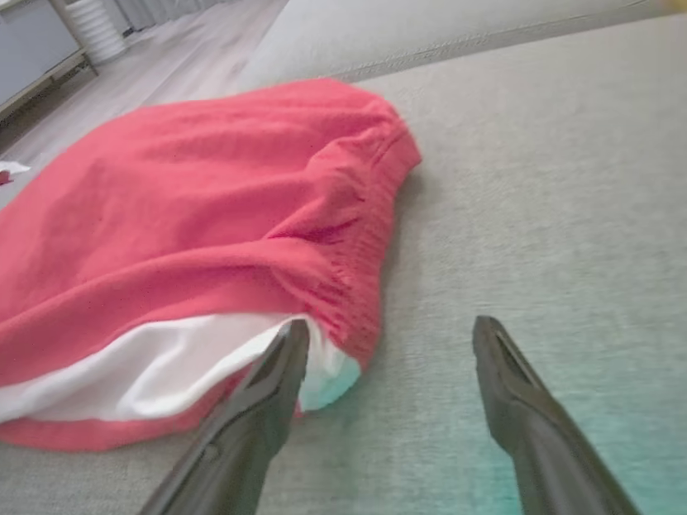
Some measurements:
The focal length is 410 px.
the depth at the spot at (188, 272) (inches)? 5.2 inches
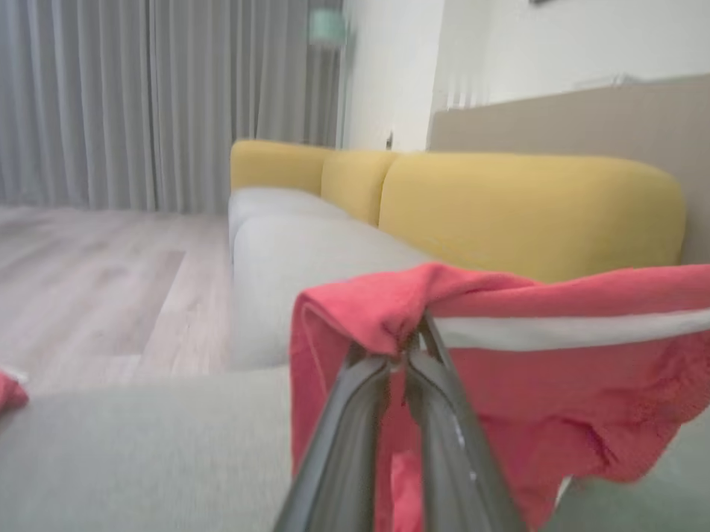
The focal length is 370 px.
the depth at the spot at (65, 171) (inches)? 124.5 inches
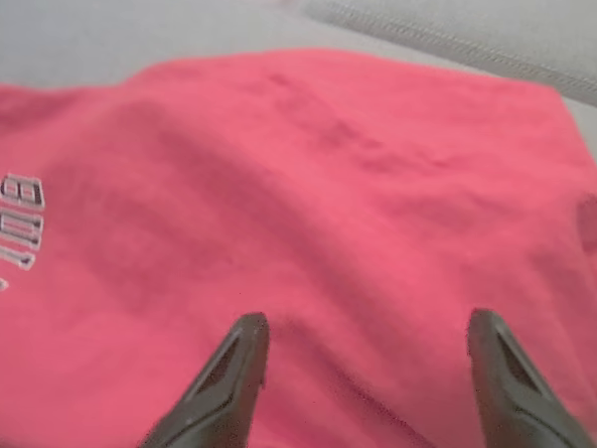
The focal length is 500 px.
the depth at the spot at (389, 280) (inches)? 4.6 inches
